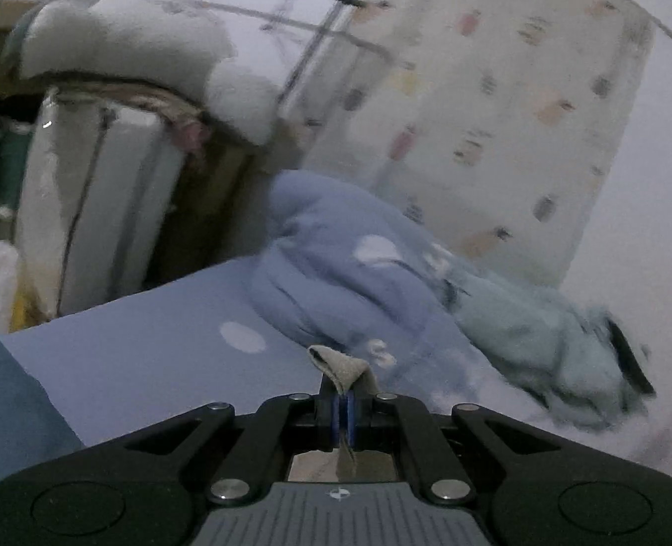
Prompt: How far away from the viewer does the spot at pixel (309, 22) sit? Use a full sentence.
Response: The distance between the lens and the spot at pixel (309, 22) is 1162 mm.

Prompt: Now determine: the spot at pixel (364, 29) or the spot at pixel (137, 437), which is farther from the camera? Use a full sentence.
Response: Checking the spot at pixel (364, 29) against the spot at pixel (137, 437), the farther from the camera turns out to be the spot at pixel (364, 29).

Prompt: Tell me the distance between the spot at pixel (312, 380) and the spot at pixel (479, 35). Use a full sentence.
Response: In the real scene, the spot at pixel (312, 380) and the spot at pixel (479, 35) are separated by 1315 mm, point to point.

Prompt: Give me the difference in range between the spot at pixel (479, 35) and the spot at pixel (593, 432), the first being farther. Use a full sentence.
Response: The depth gap between the spot at pixel (593, 432) and the farther spot at pixel (479, 35) is 439 mm.

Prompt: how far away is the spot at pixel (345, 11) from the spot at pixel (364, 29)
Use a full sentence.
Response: The actual distance between the spot at pixel (364, 29) and the spot at pixel (345, 11) is close to 121 mm.

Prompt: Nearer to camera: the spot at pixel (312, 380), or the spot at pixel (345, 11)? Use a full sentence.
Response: Comparing the spot at pixel (312, 380) with the spot at pixel (345, 11), the nearer to the camera is the spot at pixel (312, 380).

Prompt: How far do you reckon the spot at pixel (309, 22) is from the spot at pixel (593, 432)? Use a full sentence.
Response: Taking depth into account, the spot at pixel (309, 22) and the spot at pixel (593, 432) are 1581 mm apart.

